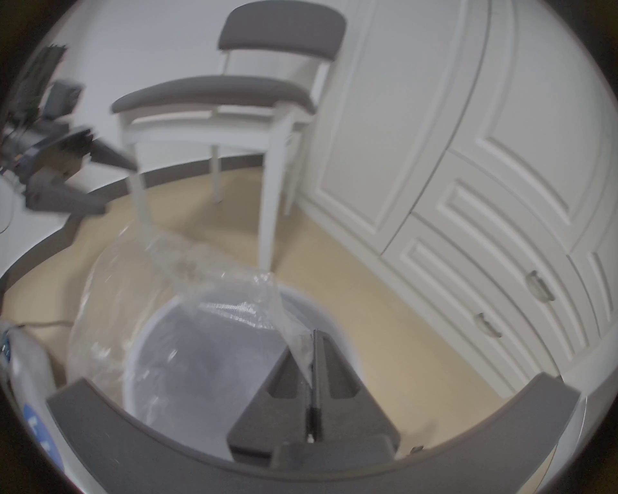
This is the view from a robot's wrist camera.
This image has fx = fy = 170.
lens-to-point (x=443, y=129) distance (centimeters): 26.9
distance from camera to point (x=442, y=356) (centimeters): 38.0
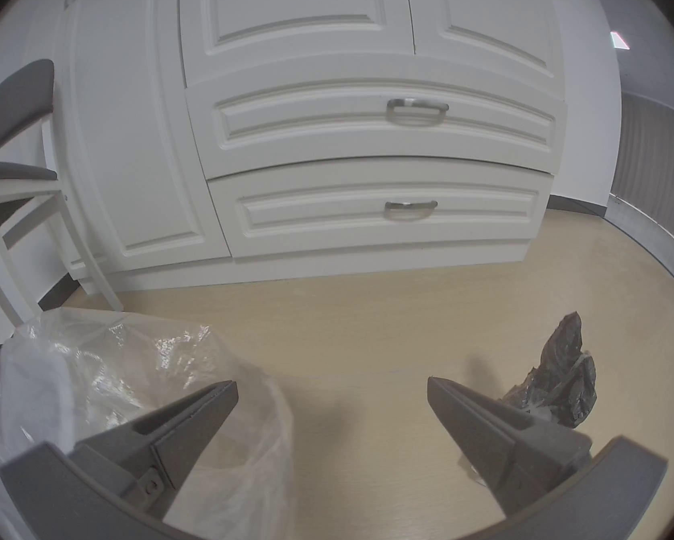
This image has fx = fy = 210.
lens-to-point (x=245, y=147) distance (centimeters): 32.2
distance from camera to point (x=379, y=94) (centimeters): 28.3
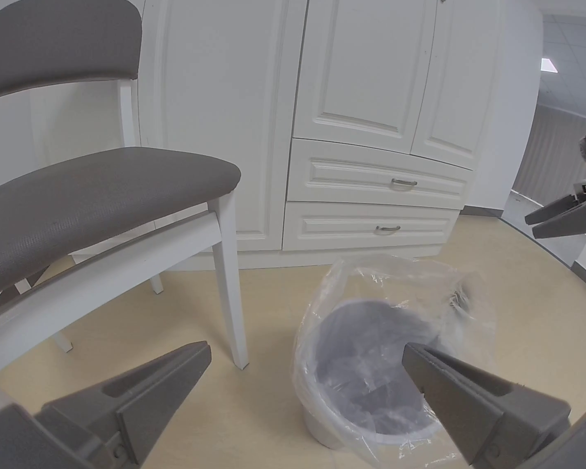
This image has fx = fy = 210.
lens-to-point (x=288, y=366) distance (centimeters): 45.2
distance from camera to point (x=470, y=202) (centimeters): 151.6
